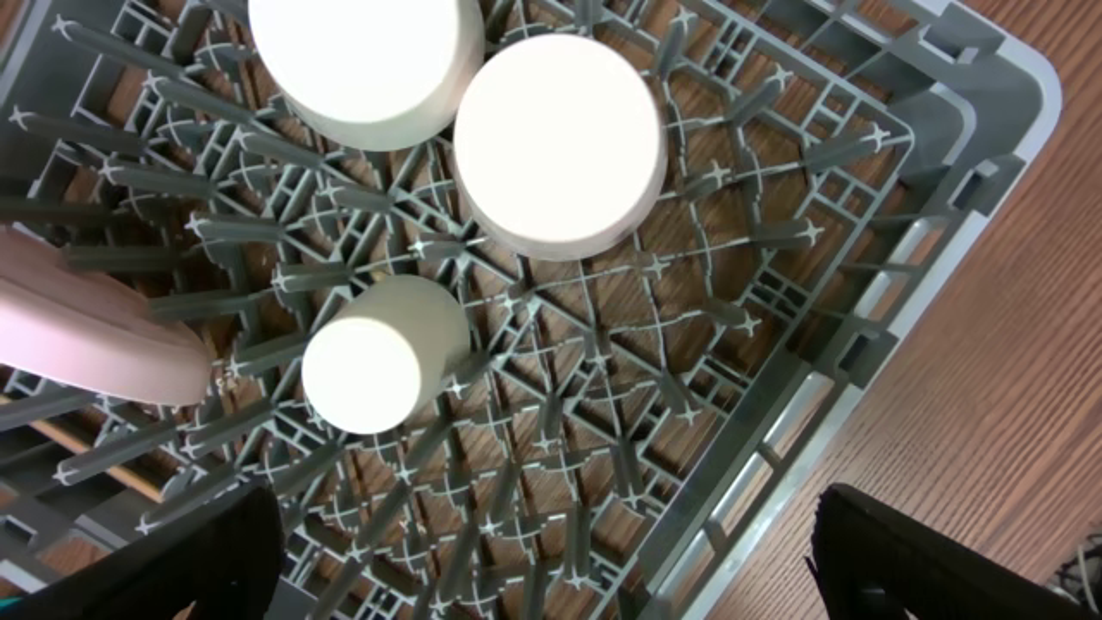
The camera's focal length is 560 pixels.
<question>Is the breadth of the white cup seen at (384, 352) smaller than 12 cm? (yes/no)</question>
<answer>Yes.</answer>
